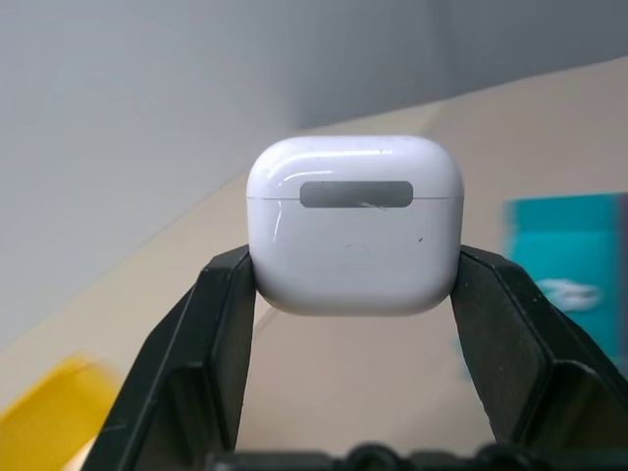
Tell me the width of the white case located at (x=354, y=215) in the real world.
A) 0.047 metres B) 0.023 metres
A) 0.047 metres
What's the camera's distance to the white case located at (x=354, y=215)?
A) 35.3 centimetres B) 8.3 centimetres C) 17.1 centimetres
B) 8.3 centimetres
